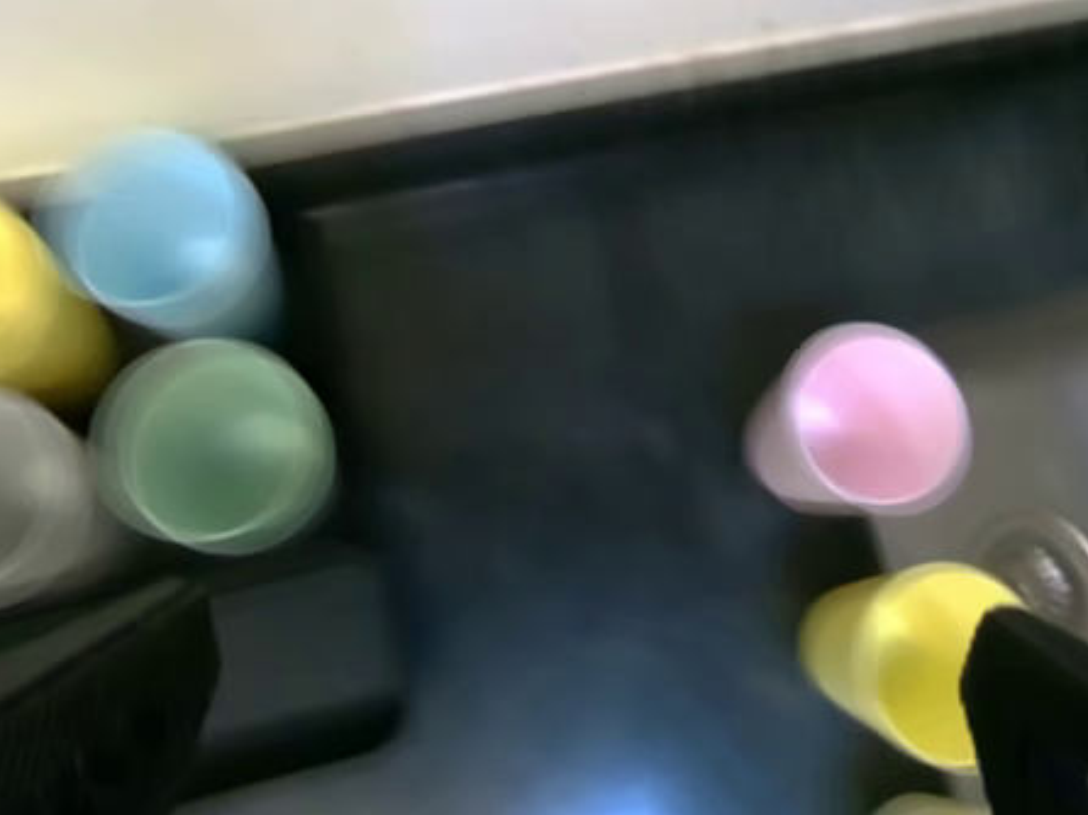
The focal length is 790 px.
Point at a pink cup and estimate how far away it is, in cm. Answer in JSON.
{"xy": [855, 433], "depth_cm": 37.4}
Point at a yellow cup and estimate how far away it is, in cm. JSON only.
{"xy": [889, 630], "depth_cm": 32.6}
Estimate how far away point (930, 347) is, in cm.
45.4
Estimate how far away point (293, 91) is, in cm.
33.4
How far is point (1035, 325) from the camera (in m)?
0.470
